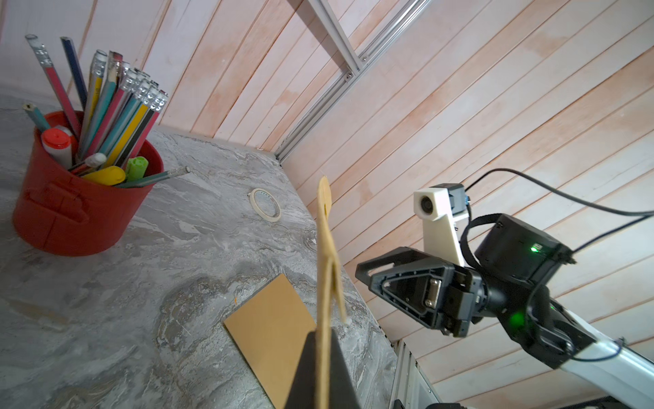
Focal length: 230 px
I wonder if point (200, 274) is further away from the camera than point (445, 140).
nope
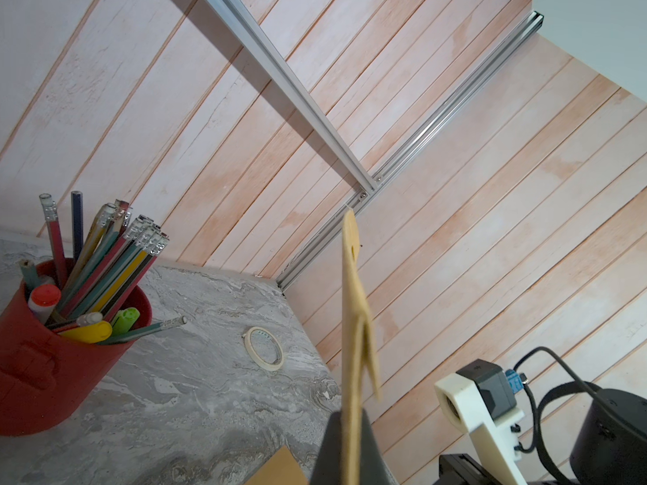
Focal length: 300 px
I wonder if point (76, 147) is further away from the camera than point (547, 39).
nope
